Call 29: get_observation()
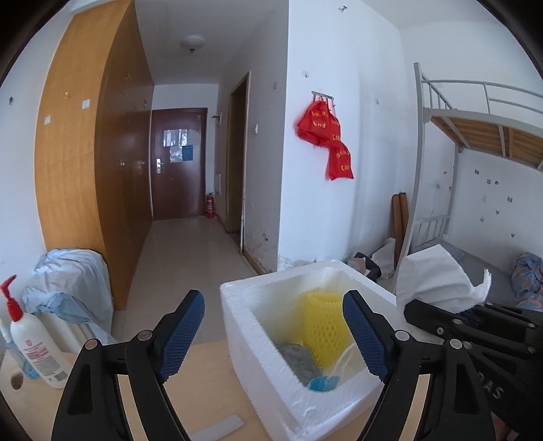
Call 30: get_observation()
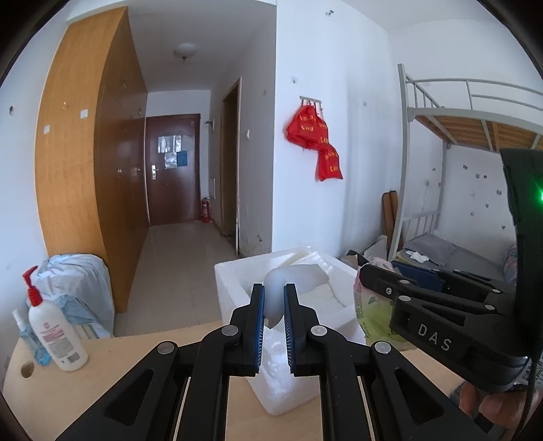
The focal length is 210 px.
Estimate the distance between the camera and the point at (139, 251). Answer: 2.26 m
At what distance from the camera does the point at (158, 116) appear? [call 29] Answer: 2.79 m
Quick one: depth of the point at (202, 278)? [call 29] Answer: 1.83 m
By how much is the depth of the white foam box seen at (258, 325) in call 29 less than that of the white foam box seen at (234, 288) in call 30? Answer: 0.07 m
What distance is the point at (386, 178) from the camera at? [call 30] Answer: 2.00 m
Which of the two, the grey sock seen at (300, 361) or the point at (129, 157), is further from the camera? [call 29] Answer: the point at (129, 157)
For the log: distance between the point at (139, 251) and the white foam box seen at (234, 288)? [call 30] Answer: 2.62 m
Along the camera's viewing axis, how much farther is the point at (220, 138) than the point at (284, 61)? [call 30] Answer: 1.44 m
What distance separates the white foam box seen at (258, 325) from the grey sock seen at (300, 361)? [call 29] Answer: 0.12 m
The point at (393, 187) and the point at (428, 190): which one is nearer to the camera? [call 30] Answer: the point at (428, 190)
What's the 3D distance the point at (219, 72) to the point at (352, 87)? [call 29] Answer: 2.37 m
